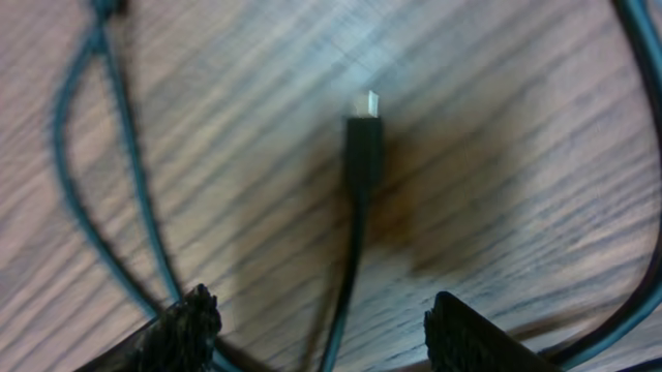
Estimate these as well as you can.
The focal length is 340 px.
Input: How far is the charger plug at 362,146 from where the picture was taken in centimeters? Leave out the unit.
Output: 10.3
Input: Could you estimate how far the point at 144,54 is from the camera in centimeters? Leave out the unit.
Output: 11.3
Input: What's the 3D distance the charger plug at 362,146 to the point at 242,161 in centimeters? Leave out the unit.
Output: 4.1
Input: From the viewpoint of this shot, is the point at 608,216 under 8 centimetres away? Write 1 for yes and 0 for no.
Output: 0
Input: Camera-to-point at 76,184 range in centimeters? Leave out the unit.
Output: 12.5
